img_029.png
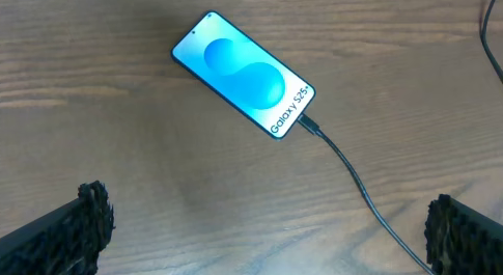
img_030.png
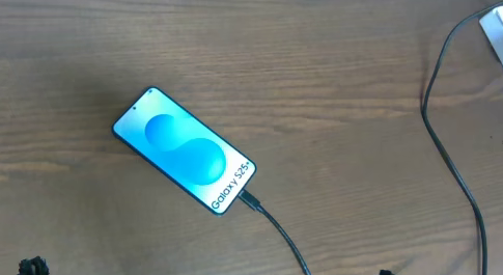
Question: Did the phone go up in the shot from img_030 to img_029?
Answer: yes

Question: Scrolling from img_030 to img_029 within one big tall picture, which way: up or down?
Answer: down

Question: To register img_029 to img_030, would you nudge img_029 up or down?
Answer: down

